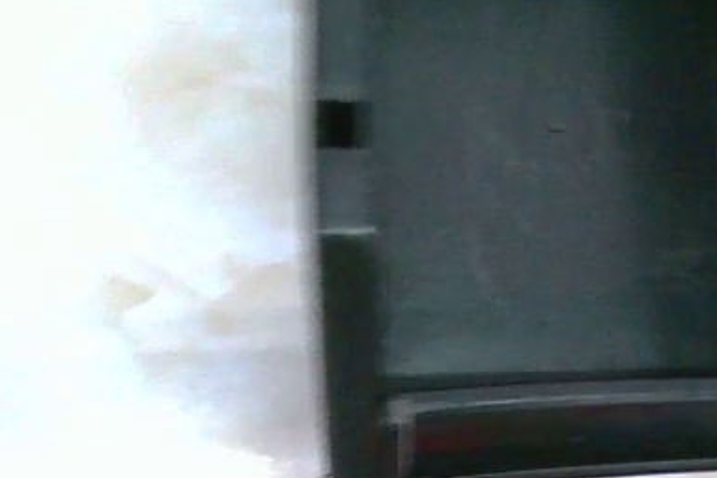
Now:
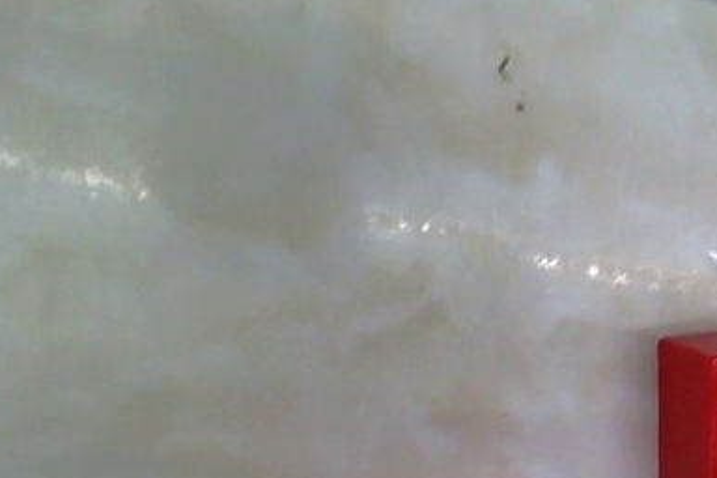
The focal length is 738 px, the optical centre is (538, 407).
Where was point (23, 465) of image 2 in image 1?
out of view
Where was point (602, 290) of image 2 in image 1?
out of view
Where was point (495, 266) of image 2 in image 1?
out of view
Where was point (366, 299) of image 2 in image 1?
out of view
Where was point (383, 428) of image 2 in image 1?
out of view
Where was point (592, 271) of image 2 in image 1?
out of view
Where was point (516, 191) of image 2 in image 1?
out of view
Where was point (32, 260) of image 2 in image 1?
out of view
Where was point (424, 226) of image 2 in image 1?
out of view
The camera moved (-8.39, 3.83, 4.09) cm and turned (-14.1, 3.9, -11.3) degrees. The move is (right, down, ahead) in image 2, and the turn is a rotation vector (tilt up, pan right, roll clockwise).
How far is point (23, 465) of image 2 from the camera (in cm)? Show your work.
Same point in image 1: out of view, so can't triangulate
Estimated depth ≈ 11.2 cm
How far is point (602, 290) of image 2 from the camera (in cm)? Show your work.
Same point in image 1: out of view, so can't triangulate
Estimated depth ≈ 13.7 cm
